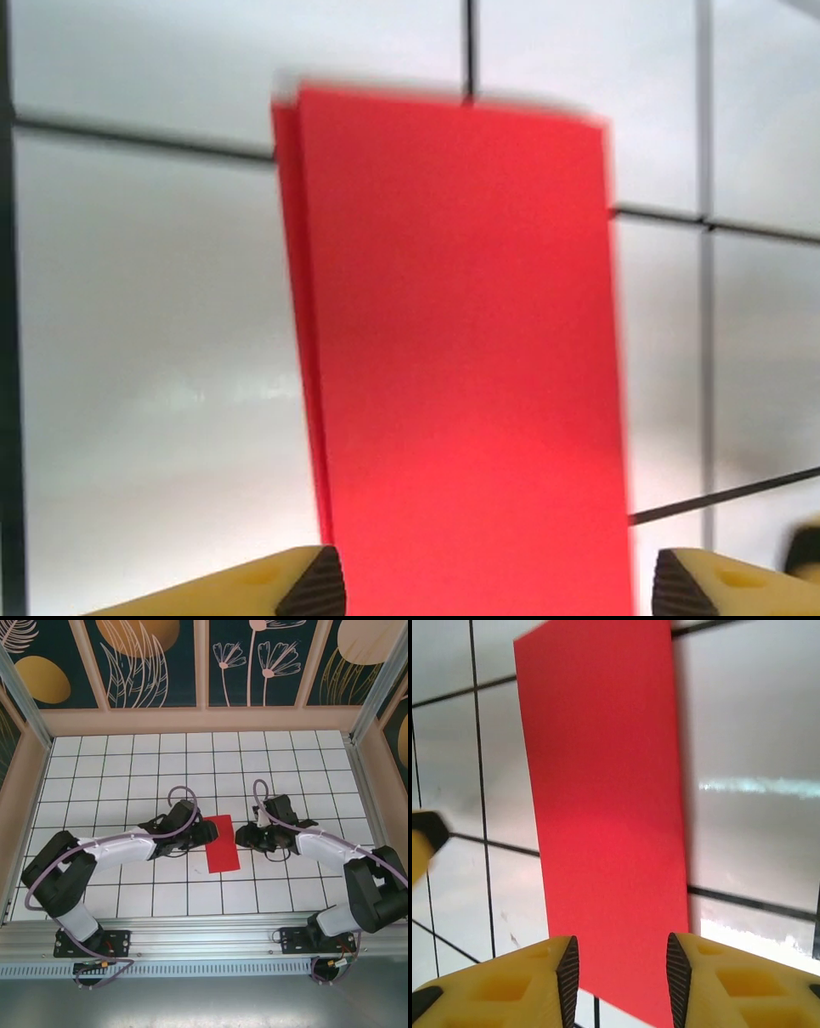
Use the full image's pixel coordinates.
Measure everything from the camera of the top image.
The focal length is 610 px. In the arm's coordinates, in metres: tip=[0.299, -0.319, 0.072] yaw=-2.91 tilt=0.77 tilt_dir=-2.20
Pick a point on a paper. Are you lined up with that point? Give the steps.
Paper: pixel (463, 381)
Spot straight below the gripper: (342, 501)
Error right in the image: about 0.033 m
Error up in the image: about 0.027 m
Image right, in the arm's axes = (cos(yaw), sin(yaw)) = (cos(-2.91), sin(-2.91)) = (-0.973, -0.230)
Image up, in the arm's axes = (-sin(yaw), cos(yaw)) = (0.230, -0.973)
Move = error right * image right + error up * image up = 0.033 * (-0.973, -0.230) + 0.027 * (0.230, -0.973) = (-0.026, -0.034) m
Target = tip + move = (0.299, -0.319) + (-0.026, -0.034) = (0.273, -0.353) m
Distance to move = sqrt((-0.026)^2 + (-0.034)^2) = 0.043 m
Lined up (within 0.02 m)? 0.043 >= 0.02, so no
